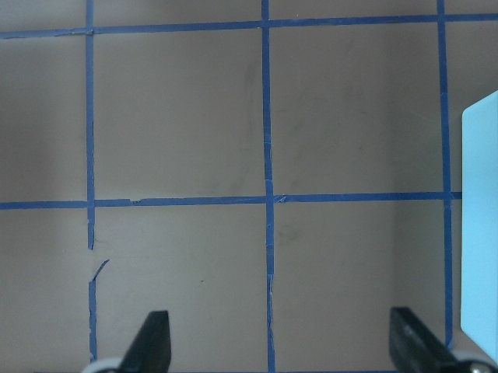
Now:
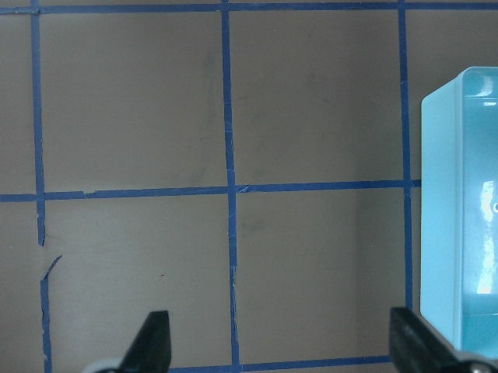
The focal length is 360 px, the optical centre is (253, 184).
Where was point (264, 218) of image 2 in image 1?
[302, 228]
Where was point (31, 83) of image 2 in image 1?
[85, 98]
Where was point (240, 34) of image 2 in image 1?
[279, 49]
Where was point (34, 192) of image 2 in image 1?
[85, 199]
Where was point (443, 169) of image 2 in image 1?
[486, 182]
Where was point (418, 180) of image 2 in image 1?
[458, 192]
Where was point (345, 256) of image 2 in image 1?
[383, 268]
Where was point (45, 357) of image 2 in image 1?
[91, 355]
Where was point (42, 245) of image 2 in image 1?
[91, 249]
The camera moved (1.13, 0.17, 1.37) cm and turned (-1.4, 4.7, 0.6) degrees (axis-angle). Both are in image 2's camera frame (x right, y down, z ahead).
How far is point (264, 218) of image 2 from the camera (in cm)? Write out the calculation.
Same point in image 1: (302, 228)
Lens distortion: small
Without the rotation = (302, 228) rotated by (1.4, -4.7, -0.6) degrees = (273, 218)
Shift in x = 273 - 264 = 9 px, too small to triangulate
Depth by eye ~ 48.1 cm
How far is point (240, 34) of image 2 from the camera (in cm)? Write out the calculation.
Same point in image 1: (279, 49)
Lens distortion: small
Without the rotation = (279, 49) rotated by (1.4, -4.7, -0.6) degrees = (248, 39)
Shift in x = 248 - 240 = 8 px, too small to triangulate
Depth by eye ~ 47.3 cm
